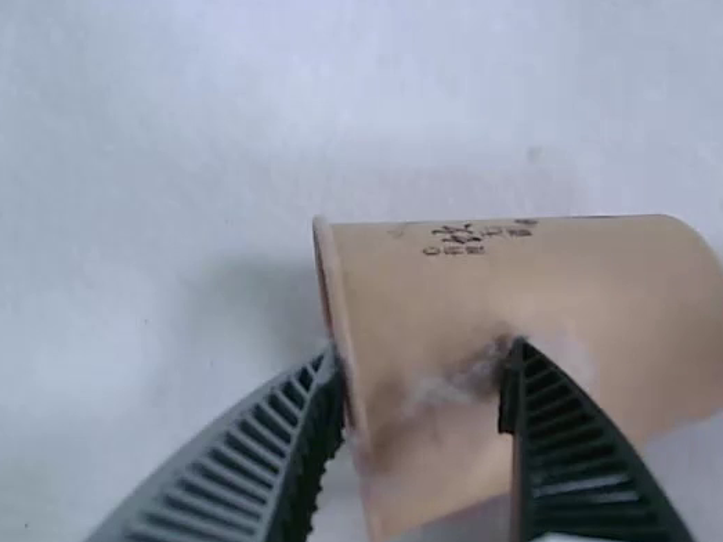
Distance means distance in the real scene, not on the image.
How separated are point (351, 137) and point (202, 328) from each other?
0.219 ft

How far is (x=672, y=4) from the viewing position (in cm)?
16.9

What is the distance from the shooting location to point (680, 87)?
0.169m

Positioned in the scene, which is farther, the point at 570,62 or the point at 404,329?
the point at 570,62

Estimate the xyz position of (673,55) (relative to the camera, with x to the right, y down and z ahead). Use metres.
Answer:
(0.086, -0.059, 0.169)

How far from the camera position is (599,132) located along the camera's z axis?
170 millimetres

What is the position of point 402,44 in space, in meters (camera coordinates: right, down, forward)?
(0.012, -0.063, 0.172)

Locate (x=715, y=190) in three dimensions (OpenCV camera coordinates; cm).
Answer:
(9.7, -2.2, 16.9)

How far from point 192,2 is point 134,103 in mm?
32

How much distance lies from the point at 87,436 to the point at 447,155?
0.124 metres

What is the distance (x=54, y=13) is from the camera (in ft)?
0.566

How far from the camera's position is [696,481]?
0.545 ft

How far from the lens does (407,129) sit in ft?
0.564

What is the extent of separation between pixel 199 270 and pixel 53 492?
7.1 cm

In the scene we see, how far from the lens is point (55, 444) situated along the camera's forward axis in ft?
0.570

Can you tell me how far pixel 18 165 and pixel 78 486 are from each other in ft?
0.290

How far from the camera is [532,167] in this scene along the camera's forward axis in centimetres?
17.1

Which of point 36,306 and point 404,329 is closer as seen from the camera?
point 404,329

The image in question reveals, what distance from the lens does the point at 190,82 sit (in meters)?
0.173
